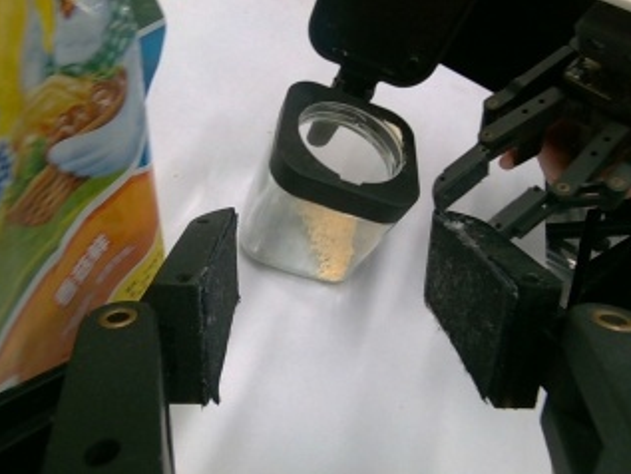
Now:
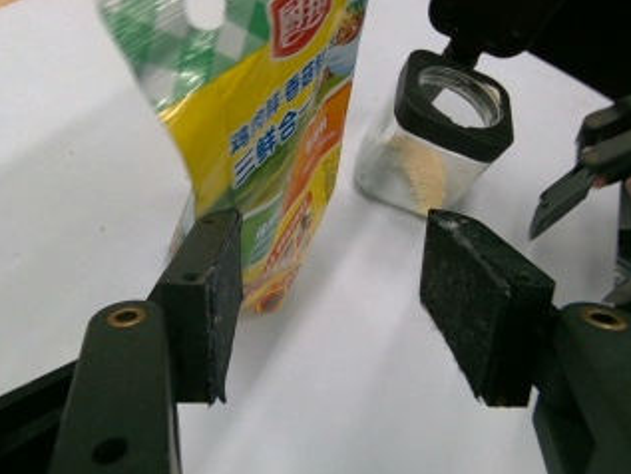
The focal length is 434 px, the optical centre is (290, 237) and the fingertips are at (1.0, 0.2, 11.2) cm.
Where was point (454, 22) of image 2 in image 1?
[343, 46]
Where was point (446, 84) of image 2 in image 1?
[340, 121]
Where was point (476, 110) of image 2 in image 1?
[377, 151]
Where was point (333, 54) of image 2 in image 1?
[72, 150]
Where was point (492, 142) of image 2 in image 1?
[393, 201]
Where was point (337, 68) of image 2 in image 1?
[93, 167]
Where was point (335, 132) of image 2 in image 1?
[134, 247]
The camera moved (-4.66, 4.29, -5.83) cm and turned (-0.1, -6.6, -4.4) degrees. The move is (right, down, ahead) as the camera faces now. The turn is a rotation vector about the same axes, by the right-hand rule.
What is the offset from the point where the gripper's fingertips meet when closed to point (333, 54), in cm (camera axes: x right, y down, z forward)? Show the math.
In image 1: (72, 150)
Lens distortion: small
Corrected for the turn = (72, 150) rotated by (0.1, 6.6, 4.4) degrees = (138, 140)
Parallax in x = 138 - 333 = -195 px
Pixels from centre = 138 - 290 = -152 px
Depth = (focal length * move right - pixels from centre * move ahead) / parallax = (434 * (-4.66) - (-152) * (-5.83)) / (-195) = (-2022.44 - 886.16) / (-195) = -2908.6 / (-195) = 14.9 cm
Right of the camera = (x - centre x) * depth / focal length = (333 - 290) * 14.9 / 434 = 1.5 cm
Down from the camera = (y - centre y) * depth / focal length = (54 - 237) * 14.9 / 434 = -6.3 cm
Offset = (right, down, depth) - fingertips = (1.5, -6.3, 14.9) - (1.0, 0.2, 11.2) = (0.5, -6.5, 3.7) cm
If I closed now, would that point be between the fingertips? no
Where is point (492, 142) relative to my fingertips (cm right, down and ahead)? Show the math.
In image 1: (393, 201)
Lens distortion: small
Corrected for the turn = (393, 201) rotated by (0.1, 6.6, 4.4) degrees = (450, 209)
Parallax in y = 209 - 142 = 67 px
Pixels from centre = 209 - 237 = -28 px
Depth = (focal length * move down - pixels from centre * move ahead) / parallax = (434 * 4.29 - (-28) * (-5.83)) / 67 = (1861.86 - 163.24) / 67 = 1698.62 / 67 = 25.4 cm
Right of the camera = (x - centre x) * depth / focal length = (492 - 290) * 25.4 / 434 = 11.8 cm
Down from the camera = (y - centre y) * depth / focal length = (142 - 237) * 25.4 / 434 = -5.6 cm
Offset = (right, down, depth) - fingertips = (11.8, -5.6, 25.4) - (1.0, 0.2, 11.2) = (10.8, -5.8, 14.2) cm
If I closed now, would that point be between the fingertips? no
